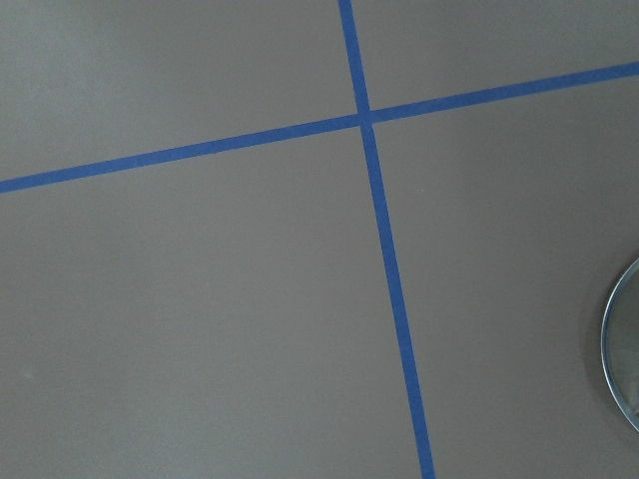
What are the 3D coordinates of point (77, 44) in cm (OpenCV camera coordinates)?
(-20.2, -16.5, 38.6)

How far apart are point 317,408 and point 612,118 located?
322 millimetres

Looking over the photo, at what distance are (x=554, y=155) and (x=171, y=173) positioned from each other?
0.997 feet

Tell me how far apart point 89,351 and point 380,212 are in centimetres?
26.3

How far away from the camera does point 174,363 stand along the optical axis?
1.229 feet

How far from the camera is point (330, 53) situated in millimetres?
372

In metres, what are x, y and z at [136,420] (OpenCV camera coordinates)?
(-0.149, 0.145, 0.375)

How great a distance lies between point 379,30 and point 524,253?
21.0cm

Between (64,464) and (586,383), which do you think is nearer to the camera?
(586,383)

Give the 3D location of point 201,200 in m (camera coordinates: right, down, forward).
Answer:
(-0.096, -0.034, 0.376)

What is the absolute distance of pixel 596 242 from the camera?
0.355m

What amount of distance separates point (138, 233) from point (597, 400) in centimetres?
38.3

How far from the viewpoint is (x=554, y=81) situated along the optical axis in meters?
0.360

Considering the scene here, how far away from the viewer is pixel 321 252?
369mm

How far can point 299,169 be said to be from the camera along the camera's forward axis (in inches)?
14.62

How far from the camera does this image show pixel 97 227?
0.381 meters

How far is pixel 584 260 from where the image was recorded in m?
0.355

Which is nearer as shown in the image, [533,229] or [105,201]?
[533,229]

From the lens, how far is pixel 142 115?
381 mm

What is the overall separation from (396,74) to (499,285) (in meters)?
0.185

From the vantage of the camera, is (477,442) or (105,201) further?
(105,201)
